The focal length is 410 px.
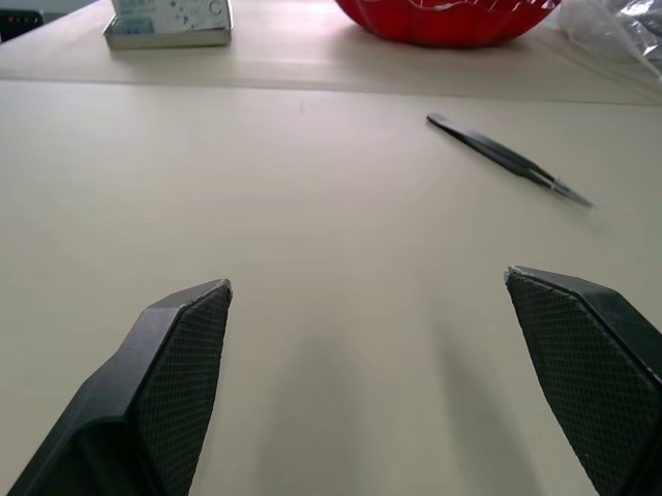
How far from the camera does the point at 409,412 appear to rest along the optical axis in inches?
4.55

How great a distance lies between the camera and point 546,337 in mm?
84

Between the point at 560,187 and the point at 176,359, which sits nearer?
the point at 176,359

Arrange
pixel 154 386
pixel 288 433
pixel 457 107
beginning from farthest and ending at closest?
pixel 457 107 → pixel 288 433 → pixel 154 386

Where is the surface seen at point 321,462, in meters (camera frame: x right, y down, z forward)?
(-0.003, 0.056, 0.104)

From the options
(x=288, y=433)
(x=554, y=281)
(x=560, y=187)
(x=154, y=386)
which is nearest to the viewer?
(x=154, y=386)

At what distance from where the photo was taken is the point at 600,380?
6.7 cm

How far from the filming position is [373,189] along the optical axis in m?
0.20

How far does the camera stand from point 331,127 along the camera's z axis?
10.02 inches

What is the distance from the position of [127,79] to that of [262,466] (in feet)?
1.04

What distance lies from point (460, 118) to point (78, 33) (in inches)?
15.57

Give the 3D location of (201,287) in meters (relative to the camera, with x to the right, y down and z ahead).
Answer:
(-0.030, 0.010, 0.094)

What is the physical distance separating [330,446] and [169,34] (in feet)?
1.23

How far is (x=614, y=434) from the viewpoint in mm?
64

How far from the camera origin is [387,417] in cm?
11.4

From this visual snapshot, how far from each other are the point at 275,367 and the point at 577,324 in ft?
0.27

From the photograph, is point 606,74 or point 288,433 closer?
point 288,433

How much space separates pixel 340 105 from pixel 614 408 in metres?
0.25

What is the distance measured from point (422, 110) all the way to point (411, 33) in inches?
5.98

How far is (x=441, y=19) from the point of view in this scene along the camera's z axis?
0.36m

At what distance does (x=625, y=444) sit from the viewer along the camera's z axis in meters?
0.06

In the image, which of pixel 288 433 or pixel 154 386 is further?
pixel 288 433

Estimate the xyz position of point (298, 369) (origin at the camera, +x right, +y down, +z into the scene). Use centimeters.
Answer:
(-1.0, 3.8, 12.4)
